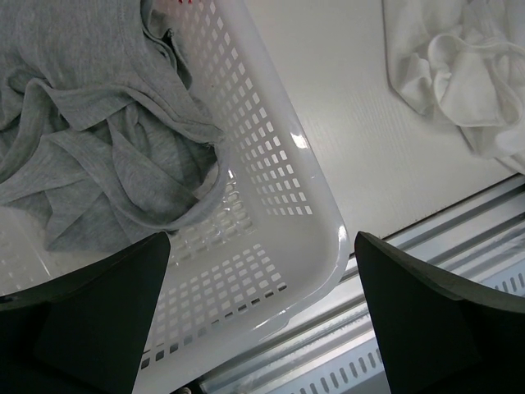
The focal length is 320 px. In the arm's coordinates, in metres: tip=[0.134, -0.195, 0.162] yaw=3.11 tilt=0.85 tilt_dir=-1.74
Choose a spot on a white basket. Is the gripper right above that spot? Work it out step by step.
White basket: pixel (247, 268)
Going straight down, the gripper lands at: (238, 213)
Offset right in the picture ~ 0.003 m
Offset up in the picture ~ -0.043 m
Picture right, in the arm's axes = (cos(yaw), sin(yaw)) = (cos(3.11), sin(3.11)) = (-1.000, 0.032)
Picture up, in the arm's axes = (-sin(yaw), cos(yaw)) = (-0.032, -1.000)
Move = offset right * picture right + offset up * picture up = 0.003 * (-1.000, 0.032) + (-0.043) * (-0.032, -1.000) = (-0.002, 0.043) m
New position = tip + move = (0.134, -0.195) + (-0.002, 0.043) = (0.132, -0.152) m
Distance to move = sqrt((-0.002)**2 + 0.043**2) = 0.043 m
Lined up (within 0.02 m)? 0.043 >= 0.02, so no
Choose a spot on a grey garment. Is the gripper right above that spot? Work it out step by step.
Grey garment: pixel (110, 147)
Going straight down, the gripper lands at: (238, 213)
Offset right in the picture ~ -0.094 m
Offset up in the picture ~ 0.052 m
Picture right, in the arm's axes = (cos(yaw), sin(yaw)) = (cos(3.11), sin(3.11)) = (-1.000, 0.032)
Picture up, in the arm's axes = (-sin(yaw), cos(yaw)) = (-0.032, -1.000)
Move = offset right * picture right + offset up * picture up = -0.094 * (-1.000, 0.032) + 0.052 * (-0.032, -1.000) = (0.092, -0.055) m
New position = tip + move = (0.134, -0.195) + (0.092, -0.055) = (0.226, -0.250) m
Distance to move = sqrt(0.092**2 + (-0.055)**2) = 0.107 m
Lined up (within 0.02 m)? 0.107 >= 0.02, so no
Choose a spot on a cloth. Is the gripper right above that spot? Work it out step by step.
Cloth: pixel (456, 53)
Going straight down, the gripper lands at: (238, 213)
Offset right in the picture ~ 0.199 m
Offset up in the picture ~ 0.147 m
Picture right, in the arm's axes = (cos(yaw), sin(yaw)) = (cos(3.11), sin(3.11)) = (-1.000, 0.032)
Picture up, in the arm's axes = (-sin(yaw), cos(yaw)) = (-0.032, -1.000)
Move = offset right * picture right + offset up * picture up = 0.199 * (-1.000, 0.032) + 0.147 * (-0.032, -1.000) = (-0.204, -0.141) m
New position = tip + move = (0.134, -0.195) + (-0.204, -0.141) = (-0.070, -0.336) m
Distance to move = sqrt((-0.204)**2 + (-0.141)**2) = 0.248 m
Lined up (within 0.02 m)? 0.248 >= 0.02, so no
